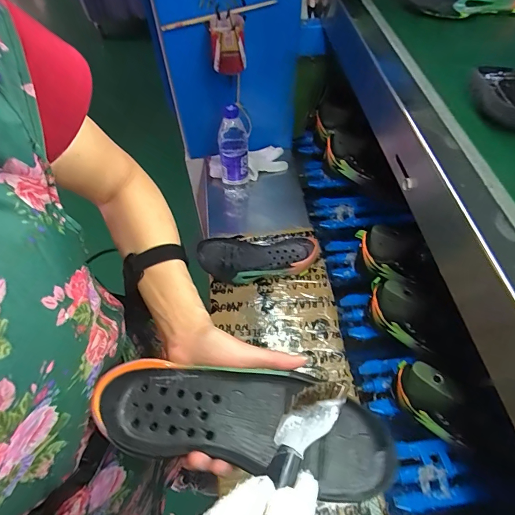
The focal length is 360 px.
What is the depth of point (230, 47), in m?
0.692
